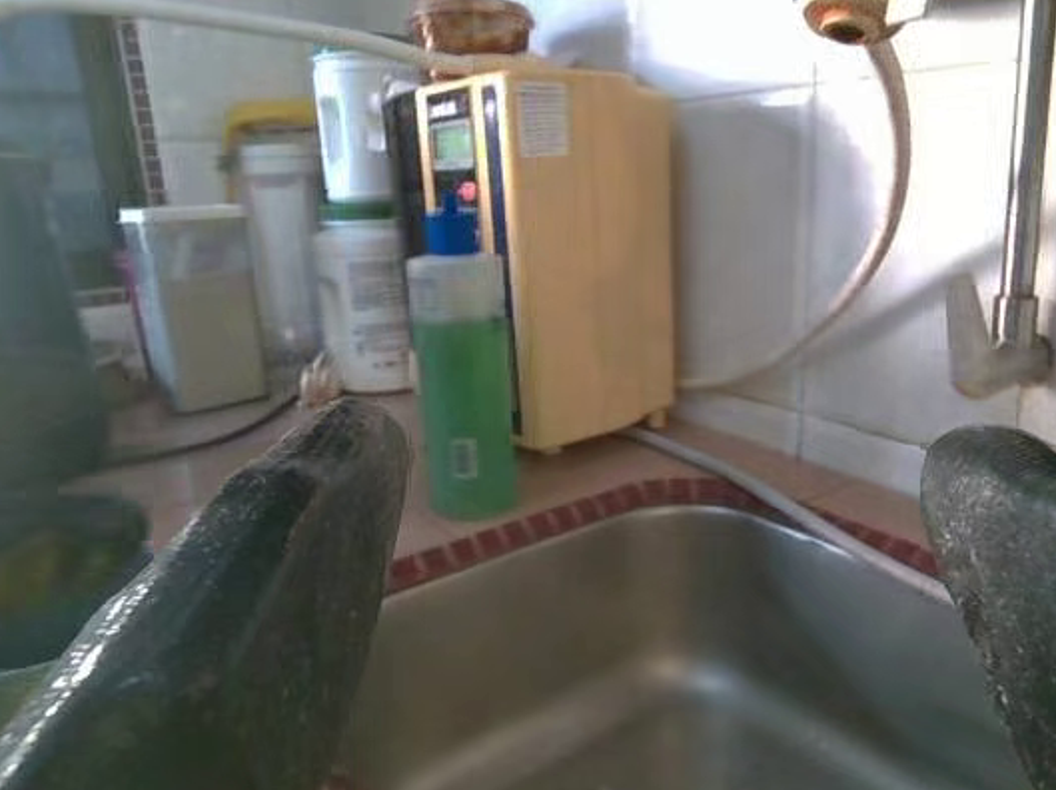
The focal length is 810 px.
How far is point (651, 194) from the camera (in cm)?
62.7
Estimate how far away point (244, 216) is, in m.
0.798
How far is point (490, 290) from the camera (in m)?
0.505
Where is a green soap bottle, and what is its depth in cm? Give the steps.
Location: (456, 282)
Edge pixels: (416, 360), (508, 352)
Span in pixels = √((508 - 416)² + (360 - 352)²) = 92 px
Actual span ≈ 5.8 cm
Distance from the camera = focal length × actual span / span in pixels = 810 × 5.8 / 92 = 51.1 cm
